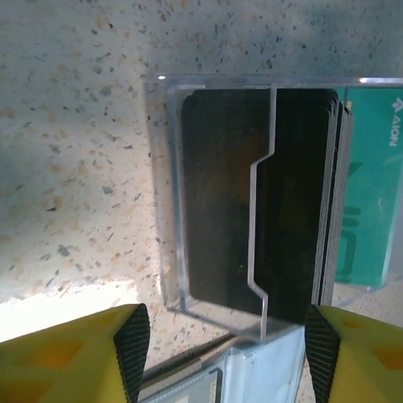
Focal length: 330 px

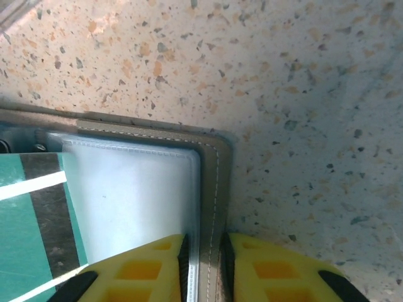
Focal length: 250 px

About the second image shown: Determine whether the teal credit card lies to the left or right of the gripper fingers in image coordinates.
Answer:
Left
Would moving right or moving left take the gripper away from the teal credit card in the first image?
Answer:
Left
